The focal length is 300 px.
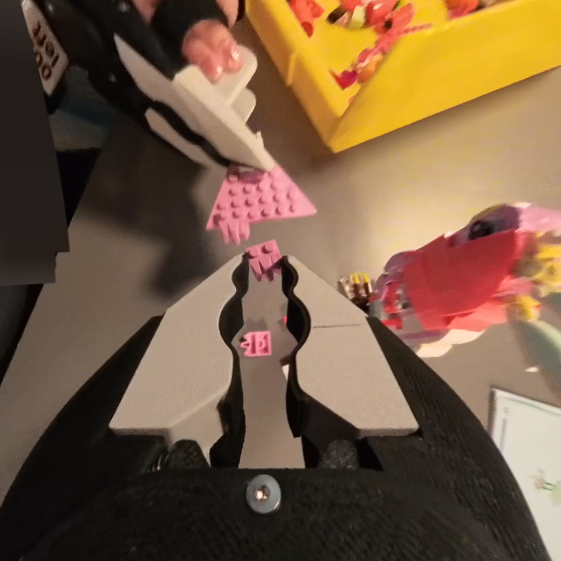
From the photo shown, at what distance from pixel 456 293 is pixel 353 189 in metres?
0.148

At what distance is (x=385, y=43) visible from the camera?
28.0 centimetres

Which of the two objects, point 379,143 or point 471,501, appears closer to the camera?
point 471,501

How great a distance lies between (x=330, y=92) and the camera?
0.204 m

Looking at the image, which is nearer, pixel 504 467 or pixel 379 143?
pixel 504 467

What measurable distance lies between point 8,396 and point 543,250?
281 mm

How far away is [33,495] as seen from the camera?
5.1cm

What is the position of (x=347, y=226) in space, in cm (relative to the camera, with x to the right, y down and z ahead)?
(5.1, -4.2, 24.0)

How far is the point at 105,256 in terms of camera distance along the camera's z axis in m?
0.210

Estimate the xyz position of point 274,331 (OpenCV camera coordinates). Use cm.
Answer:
(-0.5, 3.6, 21.2)

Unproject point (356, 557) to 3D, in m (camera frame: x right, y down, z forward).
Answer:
(0.011, 0.040, 0.043)

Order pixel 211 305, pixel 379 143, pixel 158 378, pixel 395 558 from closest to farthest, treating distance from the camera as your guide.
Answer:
pixel 395 558
pixel 158 378
pixel 211 305
pixel 379 143

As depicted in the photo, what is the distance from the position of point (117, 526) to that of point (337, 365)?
0.055 metres

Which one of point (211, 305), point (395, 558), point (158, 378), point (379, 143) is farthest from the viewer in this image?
point (379, 143)

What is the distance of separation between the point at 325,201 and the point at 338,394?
0.640ft

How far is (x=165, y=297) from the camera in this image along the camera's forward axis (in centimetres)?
20.8

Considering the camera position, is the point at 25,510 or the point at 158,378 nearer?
the point at 25,510

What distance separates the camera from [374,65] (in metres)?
0.266

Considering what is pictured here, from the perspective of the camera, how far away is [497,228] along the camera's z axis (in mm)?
112

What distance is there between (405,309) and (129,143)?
0.235 m

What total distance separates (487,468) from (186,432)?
6.0cm

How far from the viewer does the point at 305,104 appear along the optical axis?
0.229 m

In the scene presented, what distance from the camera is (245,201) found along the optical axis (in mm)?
170
